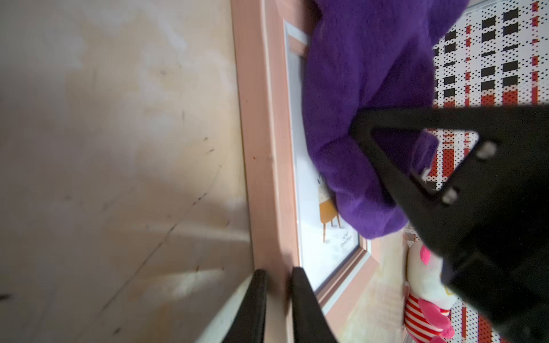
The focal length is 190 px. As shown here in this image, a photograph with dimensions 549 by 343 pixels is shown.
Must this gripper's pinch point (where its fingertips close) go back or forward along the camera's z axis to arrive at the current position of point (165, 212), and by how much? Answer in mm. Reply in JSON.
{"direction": "back", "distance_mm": 24}

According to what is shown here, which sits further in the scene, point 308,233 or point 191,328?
point 308,233

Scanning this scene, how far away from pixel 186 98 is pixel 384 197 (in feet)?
0.385

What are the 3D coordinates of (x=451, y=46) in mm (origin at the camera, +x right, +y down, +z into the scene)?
(466, -306, 507)

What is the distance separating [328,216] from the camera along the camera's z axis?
5.70 inches

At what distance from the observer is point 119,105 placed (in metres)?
0.061

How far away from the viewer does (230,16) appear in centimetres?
8.9

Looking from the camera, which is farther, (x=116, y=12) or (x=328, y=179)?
(x=328, y=179)

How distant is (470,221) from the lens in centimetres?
8.0

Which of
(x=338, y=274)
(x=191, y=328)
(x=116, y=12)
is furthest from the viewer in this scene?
(x=338, y=274)

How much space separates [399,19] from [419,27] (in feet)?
0.045

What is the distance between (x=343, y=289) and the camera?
15.0 cm

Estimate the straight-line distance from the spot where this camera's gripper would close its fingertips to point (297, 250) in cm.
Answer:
1.6

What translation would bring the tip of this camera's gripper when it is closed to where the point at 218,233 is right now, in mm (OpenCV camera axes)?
(-27, -23, -7)

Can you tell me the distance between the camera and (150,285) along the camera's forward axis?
69 mm

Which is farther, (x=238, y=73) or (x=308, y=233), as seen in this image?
(x=308, y=233)

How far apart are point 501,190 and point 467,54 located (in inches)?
25.21

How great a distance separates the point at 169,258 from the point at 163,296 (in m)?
0.013

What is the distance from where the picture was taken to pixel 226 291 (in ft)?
0.300

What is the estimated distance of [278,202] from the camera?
89 mm

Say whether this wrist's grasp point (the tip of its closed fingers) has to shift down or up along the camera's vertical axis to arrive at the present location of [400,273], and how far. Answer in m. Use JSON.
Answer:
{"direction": "down", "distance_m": 0.132}

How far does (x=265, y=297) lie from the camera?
78mm

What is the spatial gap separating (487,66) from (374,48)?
61.6 centimetres

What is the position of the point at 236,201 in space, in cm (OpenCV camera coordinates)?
(-1.9, 1.5, 9.4)

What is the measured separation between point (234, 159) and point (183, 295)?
5.7 centimetres

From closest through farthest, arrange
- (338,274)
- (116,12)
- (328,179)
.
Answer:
(116,12), (328,179), (338,274)

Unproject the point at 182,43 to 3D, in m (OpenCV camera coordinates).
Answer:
(-0.036, -0.046, 0.074)
